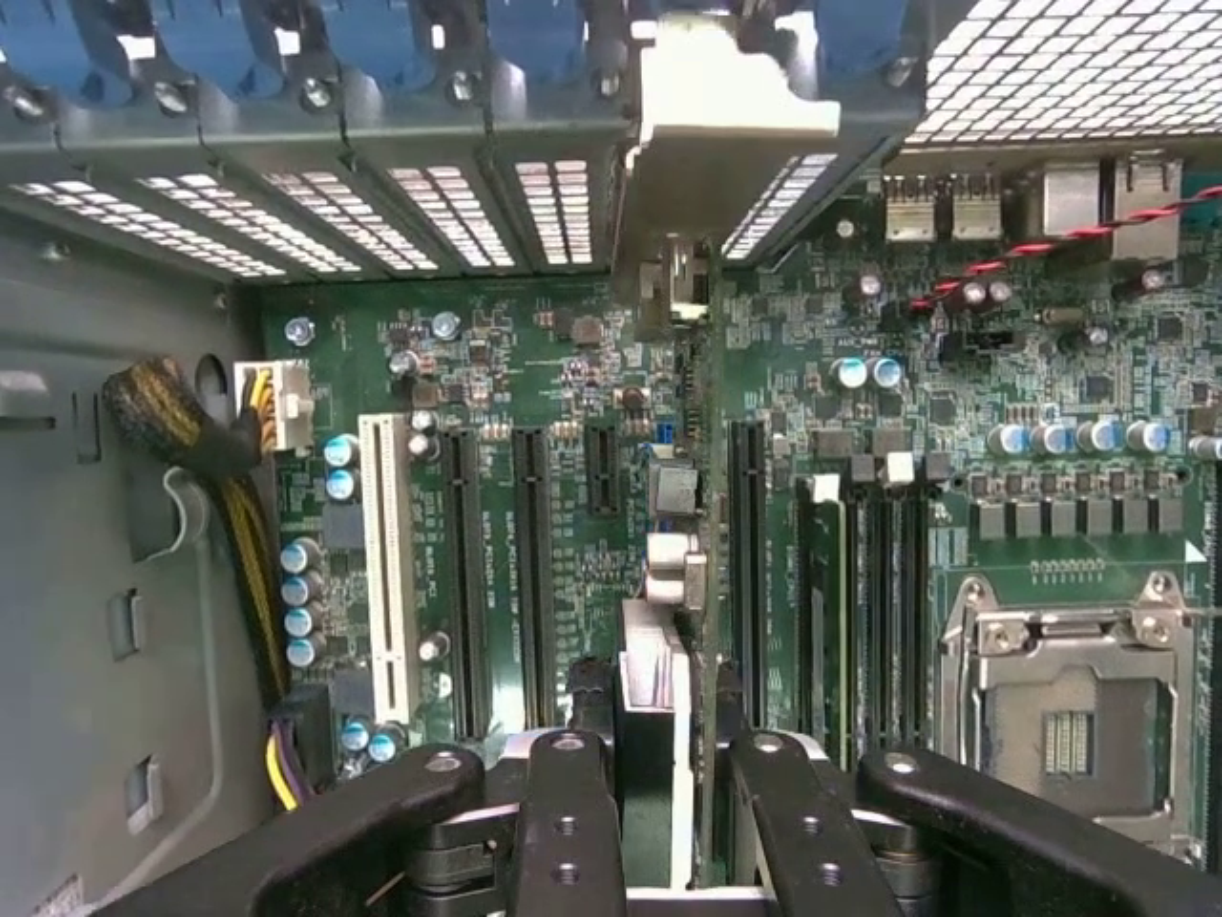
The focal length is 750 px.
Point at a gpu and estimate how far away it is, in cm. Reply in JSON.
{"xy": [665, 671], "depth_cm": 12.7}
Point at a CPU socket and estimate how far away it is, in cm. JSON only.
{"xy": [1081, 719], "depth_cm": 22.0}
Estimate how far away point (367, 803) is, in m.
0.092
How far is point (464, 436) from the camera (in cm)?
20.7
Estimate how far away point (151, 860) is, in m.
0.164
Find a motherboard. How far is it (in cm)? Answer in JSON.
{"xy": [552, 383], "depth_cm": 21.5}
